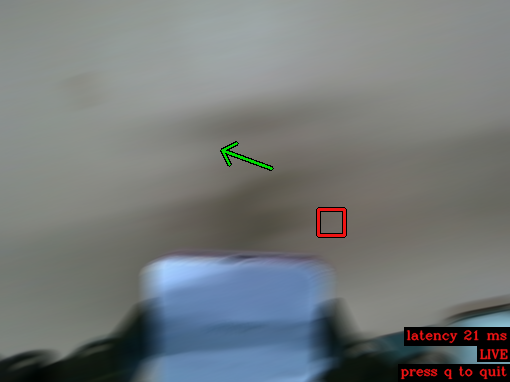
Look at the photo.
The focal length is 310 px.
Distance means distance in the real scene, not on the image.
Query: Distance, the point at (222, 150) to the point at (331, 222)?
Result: 0.147 m
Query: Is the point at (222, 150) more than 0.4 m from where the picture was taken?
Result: No
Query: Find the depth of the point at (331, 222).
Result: 0.353 m
